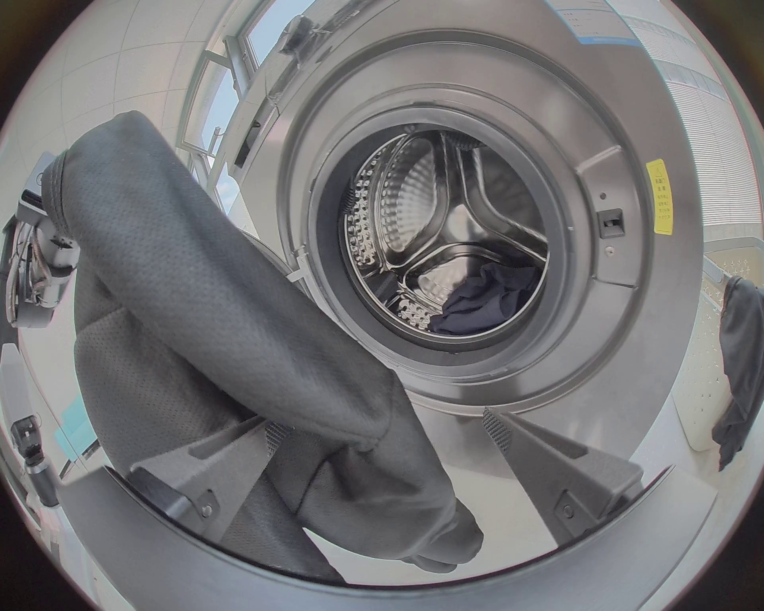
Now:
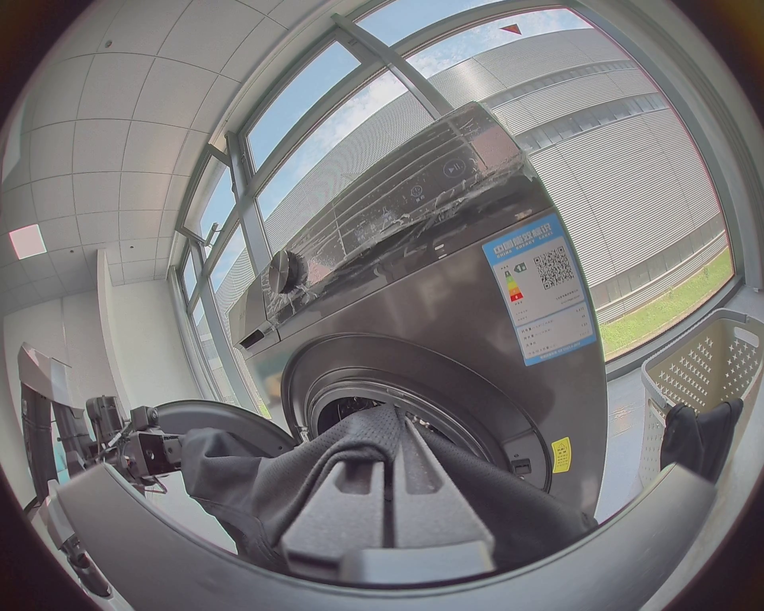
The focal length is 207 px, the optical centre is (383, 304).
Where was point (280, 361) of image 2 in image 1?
[277, 148]
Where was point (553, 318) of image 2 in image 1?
out of view
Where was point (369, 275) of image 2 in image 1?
out of view
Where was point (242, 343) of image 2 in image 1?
[237, 160]
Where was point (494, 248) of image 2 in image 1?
out of view
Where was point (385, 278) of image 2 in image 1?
out of view
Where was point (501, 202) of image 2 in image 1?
out of view
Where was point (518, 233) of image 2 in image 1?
out of view
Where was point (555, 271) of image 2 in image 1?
out of view
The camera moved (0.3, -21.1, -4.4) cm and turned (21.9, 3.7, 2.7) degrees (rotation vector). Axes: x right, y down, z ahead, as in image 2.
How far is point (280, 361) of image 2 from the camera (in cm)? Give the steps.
Match in image 1: (277, 148)
Lens distortion: too large to triangulate
Depth by eye: about 32.6 cm
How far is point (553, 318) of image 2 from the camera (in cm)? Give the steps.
Match in image 1: out of view, so can't triangulate
Depth by eye: about 13.5 cm
